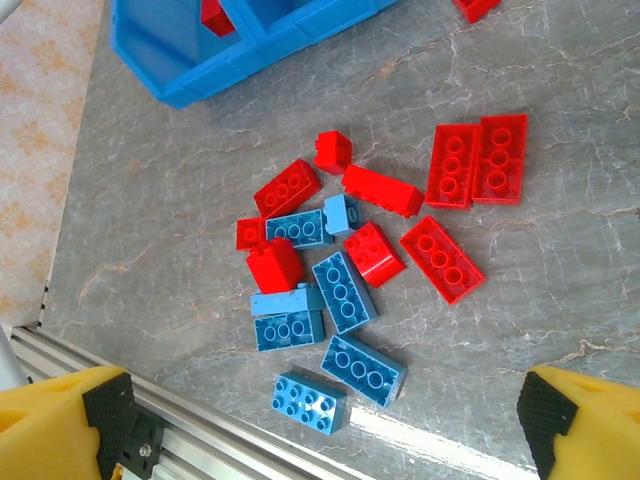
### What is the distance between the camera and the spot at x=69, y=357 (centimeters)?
~57 centimeters

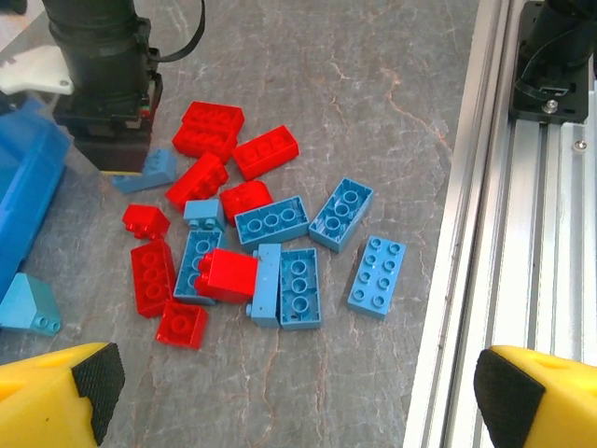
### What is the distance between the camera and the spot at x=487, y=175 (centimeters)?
~36 centimeters

